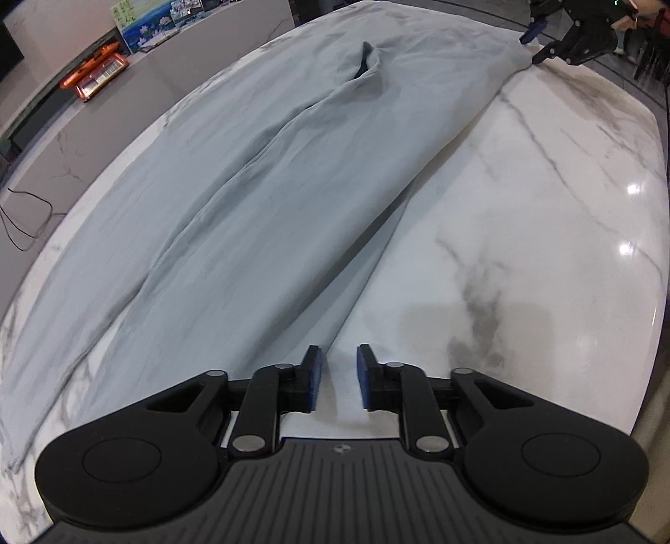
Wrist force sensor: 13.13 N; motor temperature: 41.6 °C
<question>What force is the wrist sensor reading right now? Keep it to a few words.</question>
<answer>13.13 N</answer>
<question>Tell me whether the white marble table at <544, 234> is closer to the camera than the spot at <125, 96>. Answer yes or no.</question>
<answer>yes</answer>
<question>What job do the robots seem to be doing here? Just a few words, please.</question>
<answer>Folding or spreading a cloth</answer>
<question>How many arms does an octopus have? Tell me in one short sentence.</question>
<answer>An octopus has eight arms.</answer>
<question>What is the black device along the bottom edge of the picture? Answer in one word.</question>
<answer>Gripper</answer>
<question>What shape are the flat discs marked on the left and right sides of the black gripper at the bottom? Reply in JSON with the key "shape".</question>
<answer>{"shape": "round"}</answer>
